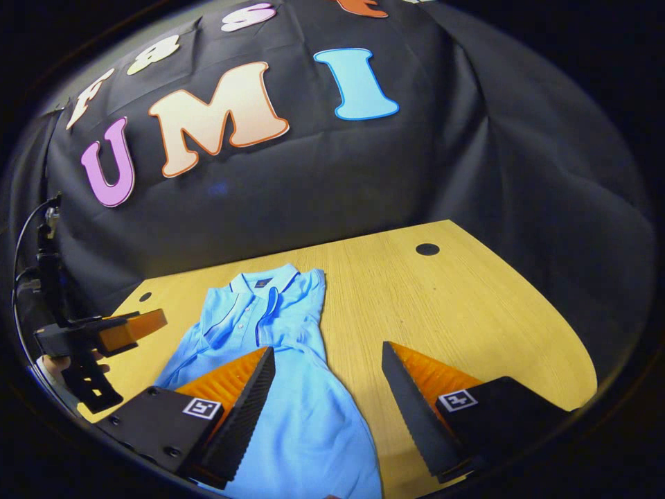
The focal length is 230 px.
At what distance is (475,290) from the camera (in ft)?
1.048

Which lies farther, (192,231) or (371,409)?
(192,231)

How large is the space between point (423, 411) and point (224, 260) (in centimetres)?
64.3

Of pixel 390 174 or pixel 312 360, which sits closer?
pixel 312 360

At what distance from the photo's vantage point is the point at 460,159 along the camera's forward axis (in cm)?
55.6

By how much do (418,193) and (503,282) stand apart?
0.372 metres

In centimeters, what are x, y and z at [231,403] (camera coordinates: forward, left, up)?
(6.7, 4.5, -7.7)

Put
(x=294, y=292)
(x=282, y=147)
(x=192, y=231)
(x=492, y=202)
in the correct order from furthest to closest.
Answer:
(x=492, y=202) → (x=192, y=231) → (x=282, y=147) → (x=294, y=292)

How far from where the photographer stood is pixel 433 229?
0.551 metres

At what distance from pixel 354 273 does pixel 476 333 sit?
271mm

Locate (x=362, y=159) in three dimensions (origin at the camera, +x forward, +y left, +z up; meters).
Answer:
(0.513, -0.077, 0.259)

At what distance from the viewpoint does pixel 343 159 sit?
507mm

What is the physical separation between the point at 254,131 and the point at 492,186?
0.759 metres

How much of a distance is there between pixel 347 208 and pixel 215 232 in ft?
1.215

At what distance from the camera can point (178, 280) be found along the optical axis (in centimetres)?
55.4

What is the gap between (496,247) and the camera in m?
0.697

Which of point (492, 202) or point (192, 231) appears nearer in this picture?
point (192, 231)

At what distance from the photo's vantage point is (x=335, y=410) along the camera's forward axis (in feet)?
0.627

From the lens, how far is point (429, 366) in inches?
3.95

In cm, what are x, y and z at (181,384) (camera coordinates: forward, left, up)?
(22.1, 23.7, -24.1)

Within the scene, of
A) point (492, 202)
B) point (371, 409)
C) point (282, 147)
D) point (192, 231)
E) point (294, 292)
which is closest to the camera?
point (371, 409)

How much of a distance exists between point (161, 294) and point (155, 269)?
4.70 inches

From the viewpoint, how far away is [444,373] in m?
0.089
